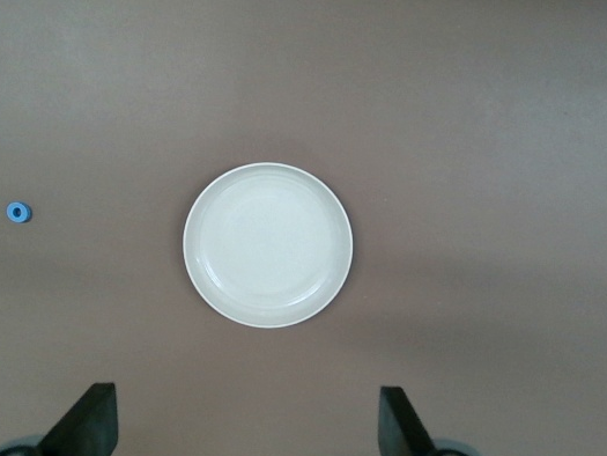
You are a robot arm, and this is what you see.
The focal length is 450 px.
What's the distance to point column 335, row 410 from the camera position?

The depth at point column 335, row 410 is 59.2 cm.

Give me the depth of point column 345, row 365.

Point column 345, row 365 lies at roughly 58.0 cm from the camera.

How far away does point column 227, row 139 sit from the point where this was shot?

Point column 227, row 139 sits 52.4 cm from the camera.

What's the spatial distance between point column 568, row 155 and point column 365, row 95?

Point column 568, row 155 and point column 365, row 95 sit about 25.0 cm from each other.

Let me know whether point column 365, row 95 is farther from the camera than 20 cm. (yes/no)

yes

